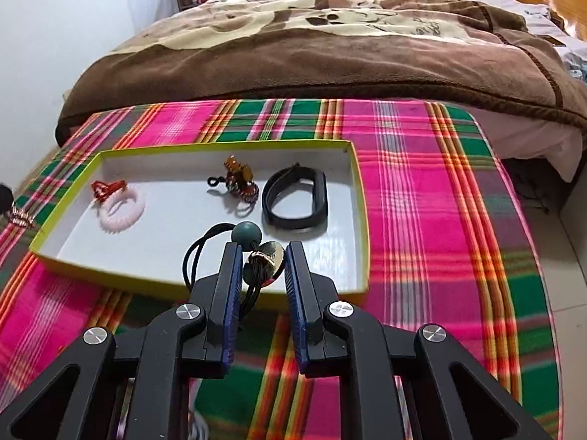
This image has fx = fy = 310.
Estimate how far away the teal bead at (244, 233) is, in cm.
13.4
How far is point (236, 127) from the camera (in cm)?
37.6
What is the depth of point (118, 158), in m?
0.32
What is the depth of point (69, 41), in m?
1.38
